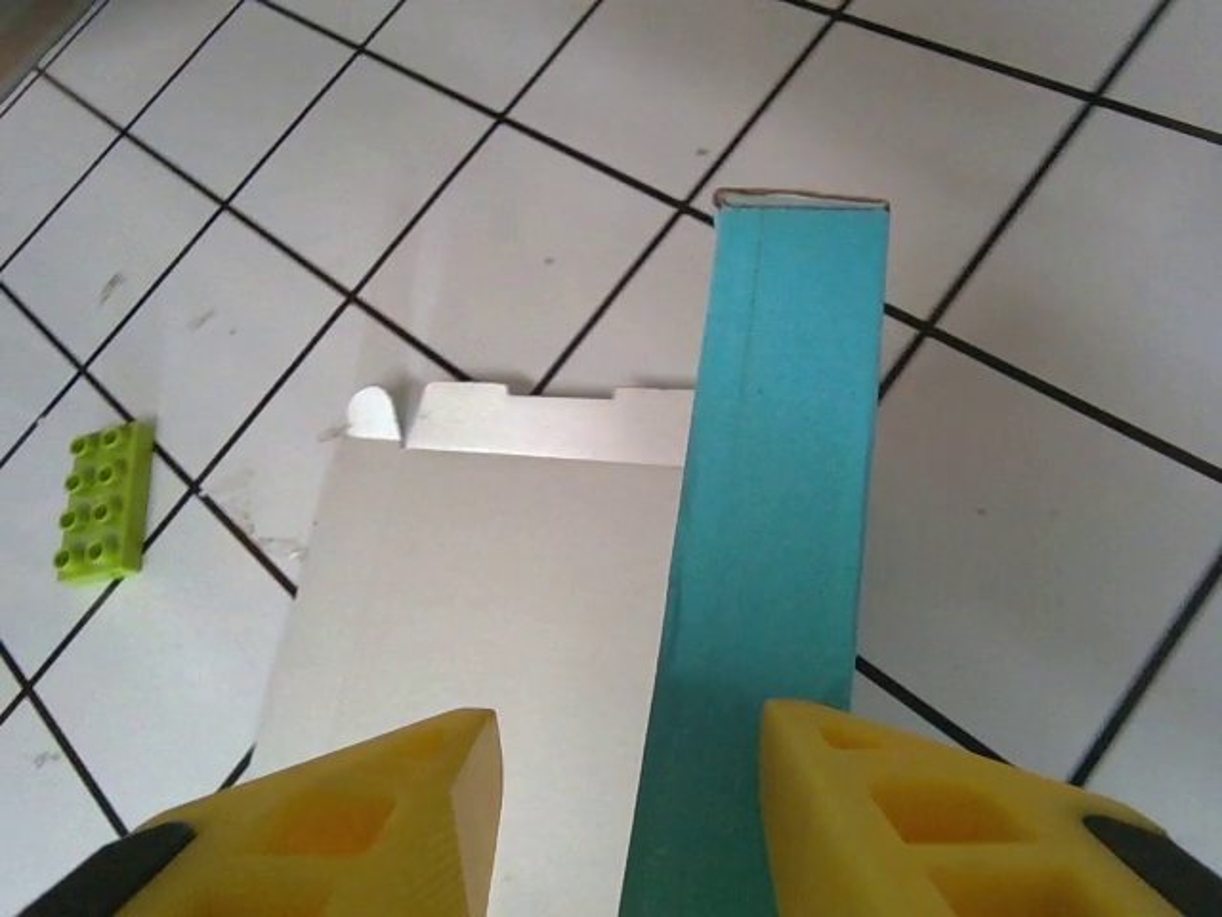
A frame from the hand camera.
Of the brick seen at <105, 501> and the white panel seen at <480, 633>, the camera is farther from the brick.
Tip to tip, the brick seen at <105, 501> measures about 6.6 centimetres.
